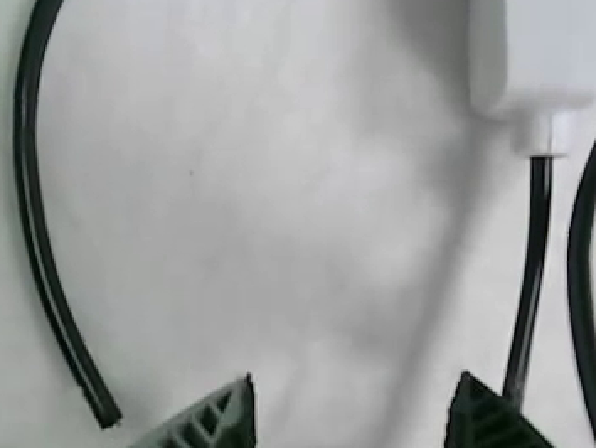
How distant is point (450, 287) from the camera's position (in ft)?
0.49

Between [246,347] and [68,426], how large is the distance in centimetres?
4.0

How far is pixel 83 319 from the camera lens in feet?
0.50

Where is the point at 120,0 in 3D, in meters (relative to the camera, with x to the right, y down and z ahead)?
(-0.034, -0.043, 0.149)

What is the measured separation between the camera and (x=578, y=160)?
14.7cm

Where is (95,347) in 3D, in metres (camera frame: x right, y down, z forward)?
(-0.041, 0.025, 0.152)

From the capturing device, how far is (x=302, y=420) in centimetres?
15.2

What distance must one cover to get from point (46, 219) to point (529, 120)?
93 mm

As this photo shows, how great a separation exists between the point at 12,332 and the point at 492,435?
3.87 inches

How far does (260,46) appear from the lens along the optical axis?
14.9cm

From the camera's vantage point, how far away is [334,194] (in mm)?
150

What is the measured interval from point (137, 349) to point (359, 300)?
0.150 ft

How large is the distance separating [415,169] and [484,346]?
0.122 ft

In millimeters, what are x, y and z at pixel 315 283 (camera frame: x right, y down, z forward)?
(4, 12, 151)

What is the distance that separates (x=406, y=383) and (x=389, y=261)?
0.02m

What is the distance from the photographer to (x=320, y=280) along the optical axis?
151mm

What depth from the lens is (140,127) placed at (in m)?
0.15

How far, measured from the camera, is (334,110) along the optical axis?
150 millimetres
